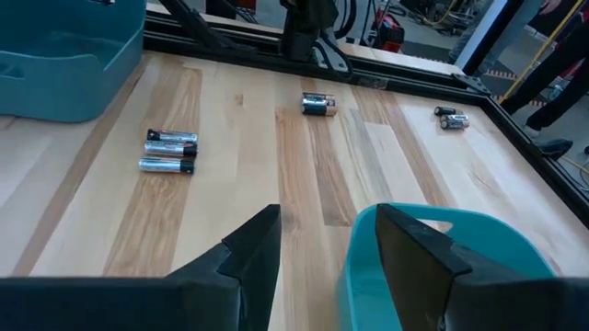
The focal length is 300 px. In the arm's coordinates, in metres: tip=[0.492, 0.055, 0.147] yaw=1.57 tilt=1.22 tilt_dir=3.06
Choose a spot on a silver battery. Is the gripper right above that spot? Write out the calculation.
Silver battery: pixel (156, 134)
Spot straight below the gripper: below the picture
Error right in the picture ≈ -0.133 m
Error up in the picture ≈ 0.181 m
Picture right, in the arm's axes = (cos(yaw), sin(yaw)) = (cos(1.57), sin(1.57)) = (0.001, 1.000)
Picture up, in the arm's axes = (-sin(yaw), cos(yaw)) = (-1.000, 0.001)
Move = error right * picture right + error up * picture up = -0.133 * (0.001, 1.000) + 0.181 * (-1.000, 0.001) = (-0.181, -0.133) m
New position = tip + move = (0.492, 0.055) + (-0.181, -0.133) = (0.311, -0.078) m
Length of the move = sqrt((-0.181)^2 + (-0.133)^2) = 0.225 m
Lined up (within 0.02 m)? 0.225 >= 0.02, so no
